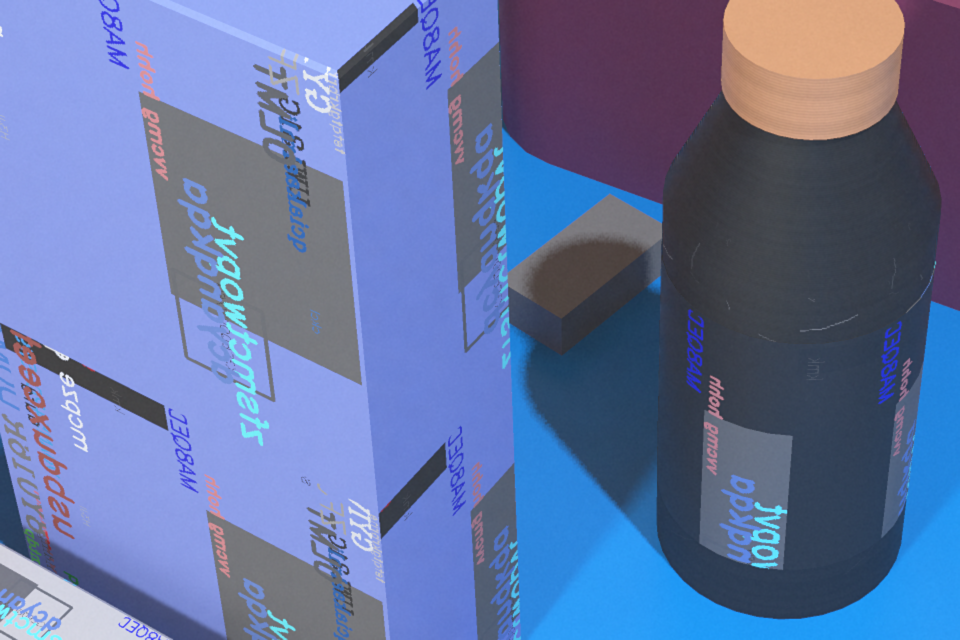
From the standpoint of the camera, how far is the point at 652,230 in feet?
1.88

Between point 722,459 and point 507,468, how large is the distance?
1.68 inches

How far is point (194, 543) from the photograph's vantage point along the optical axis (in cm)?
47.2

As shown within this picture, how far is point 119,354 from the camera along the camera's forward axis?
0.45 m

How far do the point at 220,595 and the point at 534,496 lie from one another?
3.19 inches

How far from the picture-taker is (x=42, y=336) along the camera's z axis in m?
0.46

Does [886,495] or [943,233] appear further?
[943,233]

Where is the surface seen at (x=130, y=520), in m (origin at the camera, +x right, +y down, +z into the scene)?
(-0.064, 0.037, 0.481)

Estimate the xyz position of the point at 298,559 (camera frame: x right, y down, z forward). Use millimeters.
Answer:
(-31, 42, 453)

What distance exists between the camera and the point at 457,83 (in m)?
0.40

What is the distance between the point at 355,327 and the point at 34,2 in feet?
0.23

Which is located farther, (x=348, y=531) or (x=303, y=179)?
(x=348, y=531)

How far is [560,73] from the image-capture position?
1.918 ft

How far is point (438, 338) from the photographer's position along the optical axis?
1.386ft

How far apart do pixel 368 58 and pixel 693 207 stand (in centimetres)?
10.0

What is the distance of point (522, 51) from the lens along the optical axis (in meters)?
0.59

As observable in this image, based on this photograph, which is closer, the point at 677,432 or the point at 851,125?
the point at 851,125
